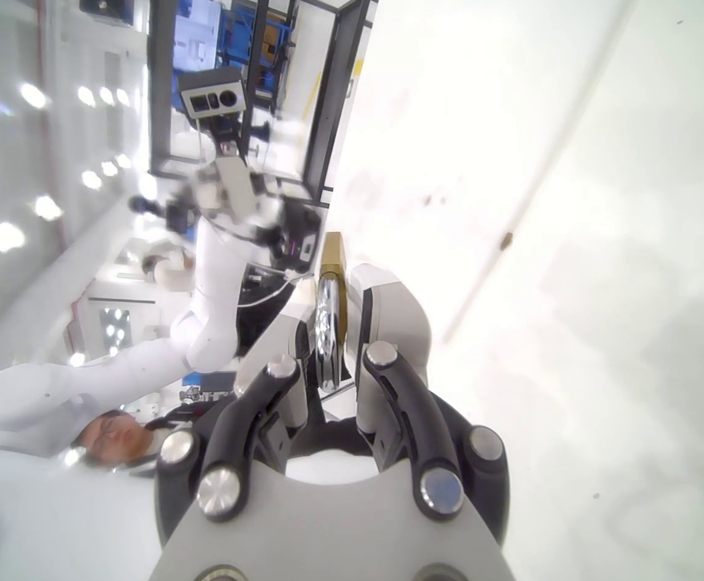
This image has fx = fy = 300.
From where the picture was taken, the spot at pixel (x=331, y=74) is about 1186 mm away.
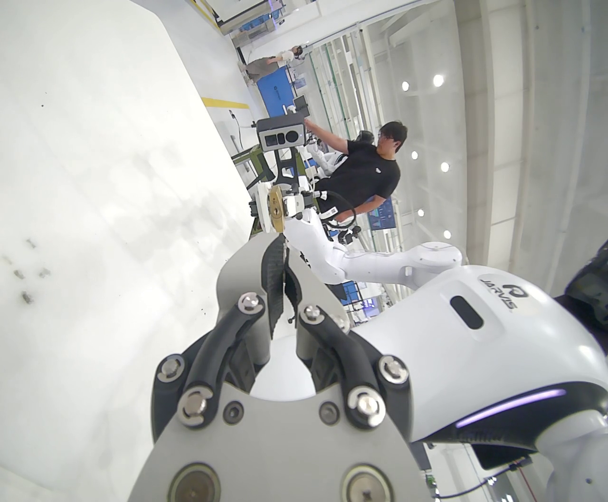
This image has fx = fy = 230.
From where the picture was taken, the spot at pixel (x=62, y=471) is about 140 mm away.
